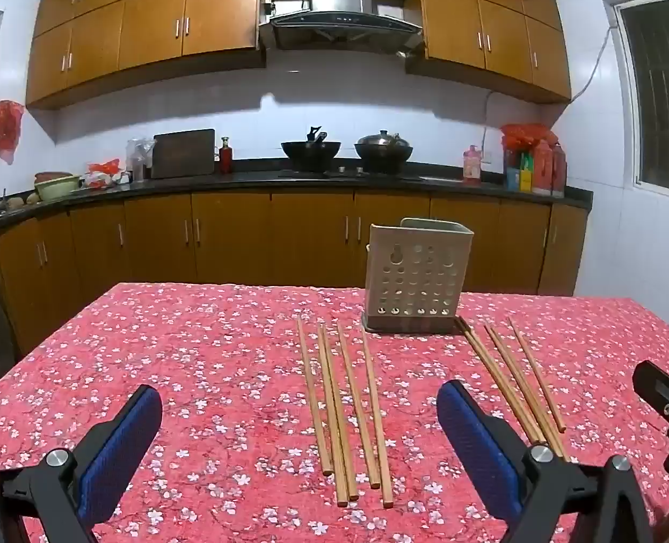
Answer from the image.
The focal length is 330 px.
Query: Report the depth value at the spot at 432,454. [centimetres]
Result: roughly 23.7 cm
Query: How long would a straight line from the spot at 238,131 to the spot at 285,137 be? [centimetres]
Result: roughly 29.7 cm
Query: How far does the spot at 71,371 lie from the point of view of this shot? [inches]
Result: roughly 11.1 in
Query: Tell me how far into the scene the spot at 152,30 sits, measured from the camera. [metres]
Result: roughly 1.270 m
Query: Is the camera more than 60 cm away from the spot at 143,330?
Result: no
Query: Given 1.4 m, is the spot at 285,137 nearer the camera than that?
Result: no
